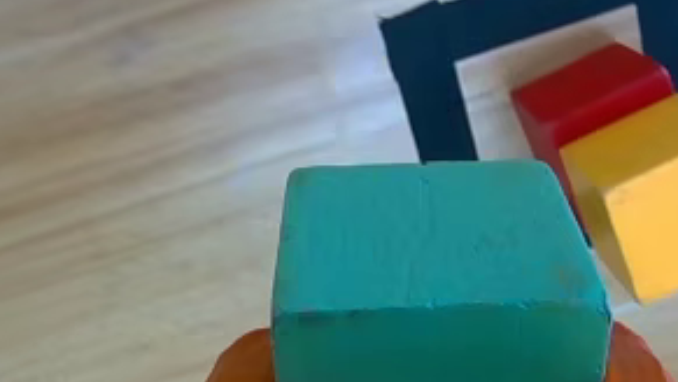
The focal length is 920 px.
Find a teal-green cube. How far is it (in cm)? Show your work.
Location: (443, 315)
Edges: (276, 360), (607, 348)
Size in the image = sqrt((607 - 276)^2 + (360 - 348)^2) = 331 px
Actual size: about 4.0 cm
Distance from the camera = focal length * actual size / size in the image = 920 * 4.0 / 331 = 11.1 cm
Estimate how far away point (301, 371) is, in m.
0.111
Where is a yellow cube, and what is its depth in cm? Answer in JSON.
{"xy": [665, 180], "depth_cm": 24.2}
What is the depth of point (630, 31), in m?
0.304
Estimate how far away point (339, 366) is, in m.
0.111
